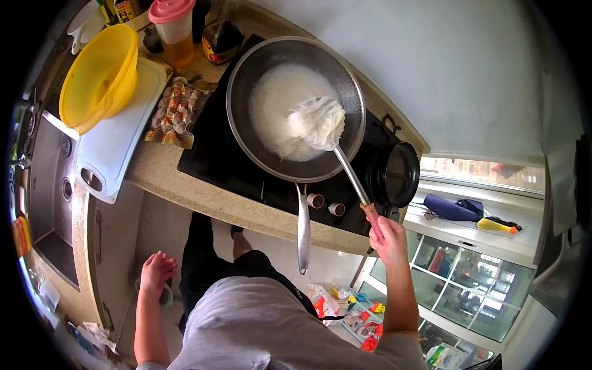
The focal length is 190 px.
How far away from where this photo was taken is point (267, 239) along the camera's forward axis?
1314 mm

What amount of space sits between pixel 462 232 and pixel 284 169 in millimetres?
1541

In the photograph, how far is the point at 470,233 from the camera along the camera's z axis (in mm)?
1014

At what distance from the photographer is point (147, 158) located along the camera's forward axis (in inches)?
14.04

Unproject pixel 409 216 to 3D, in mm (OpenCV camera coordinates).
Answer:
(981, 303, 1477)

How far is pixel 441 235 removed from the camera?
1305 mm

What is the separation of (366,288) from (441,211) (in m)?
1.104

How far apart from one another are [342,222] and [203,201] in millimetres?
567

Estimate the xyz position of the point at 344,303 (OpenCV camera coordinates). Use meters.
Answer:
(0.420, 1.152, 1.495)

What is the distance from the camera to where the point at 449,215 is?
1178 millimetres

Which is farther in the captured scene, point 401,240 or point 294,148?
point 294,148

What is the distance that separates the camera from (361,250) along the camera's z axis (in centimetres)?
69.4

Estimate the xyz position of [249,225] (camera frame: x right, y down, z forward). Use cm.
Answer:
(-13.6, 11.7, 49.2)

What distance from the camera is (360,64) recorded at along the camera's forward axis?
1.682 feet

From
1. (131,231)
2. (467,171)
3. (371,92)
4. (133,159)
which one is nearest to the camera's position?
(133,159)

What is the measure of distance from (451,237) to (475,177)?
0.555m

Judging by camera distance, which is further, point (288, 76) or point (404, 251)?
point (288, 76)

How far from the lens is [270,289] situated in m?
0.362

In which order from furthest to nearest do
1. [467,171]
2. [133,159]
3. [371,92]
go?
[467,171], [371,92], [133,159]

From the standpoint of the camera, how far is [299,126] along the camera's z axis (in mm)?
362

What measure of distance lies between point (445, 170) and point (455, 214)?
17.64 inches

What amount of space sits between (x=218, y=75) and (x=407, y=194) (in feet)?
2.497

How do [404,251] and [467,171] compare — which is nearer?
[404,251]
